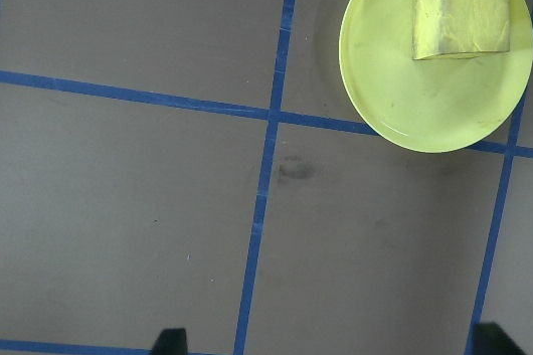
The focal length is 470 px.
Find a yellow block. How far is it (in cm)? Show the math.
Pixel: (461, 16)
Endpoints: (412, 17), (509, 11)
Size in pixels = √((509 − 412)² + (17 − 11)²) = 97 px
True size ≈ 8.0 cm
Depth = focal length × true size / size in pixels = 470 × 8.0 / 97 = 38.8 cm
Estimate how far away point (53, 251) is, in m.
0.41
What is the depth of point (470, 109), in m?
0.44
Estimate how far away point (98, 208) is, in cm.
41.2
